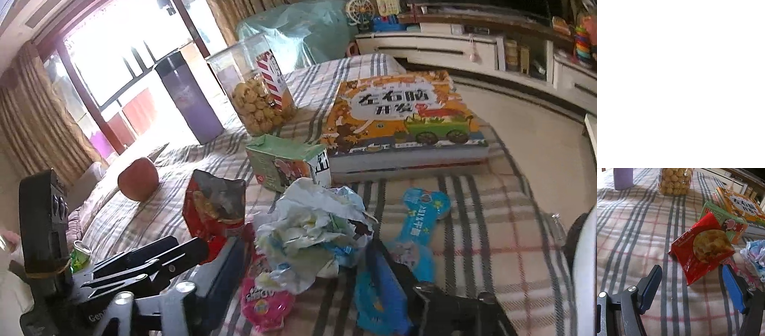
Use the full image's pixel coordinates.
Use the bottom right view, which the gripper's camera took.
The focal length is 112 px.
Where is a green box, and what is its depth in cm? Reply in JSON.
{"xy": [724, 220], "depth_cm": 18.2}
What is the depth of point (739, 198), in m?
0.304
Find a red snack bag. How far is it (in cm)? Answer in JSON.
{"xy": [702, 252], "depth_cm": 12.6}
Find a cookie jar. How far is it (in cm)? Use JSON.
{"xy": [677, 173], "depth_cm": 23.0}
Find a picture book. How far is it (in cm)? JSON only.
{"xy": [744, 207], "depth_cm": 26.9}
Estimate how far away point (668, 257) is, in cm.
15.1
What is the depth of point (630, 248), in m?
0.145
